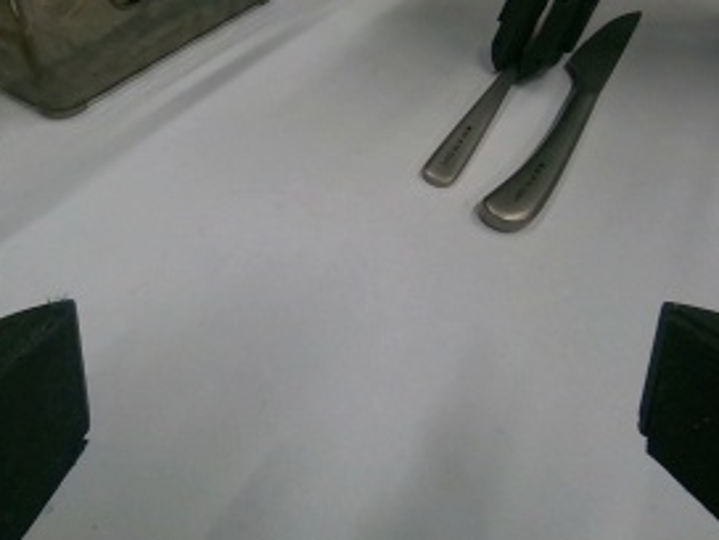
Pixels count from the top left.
[INFO] depth to pixel (x=448, y=401) (metres): 0.16
[INFO] lens-to-pixel (x=680, y=202) distance (metres): 0.24
[INFO] the knife seen at (x=556, y=138) z distance from camera (metres): 0.25
[INFO] 3D dist pixel (x=680, y=202) to pixel (x=474, y=284) (metres): 0.11
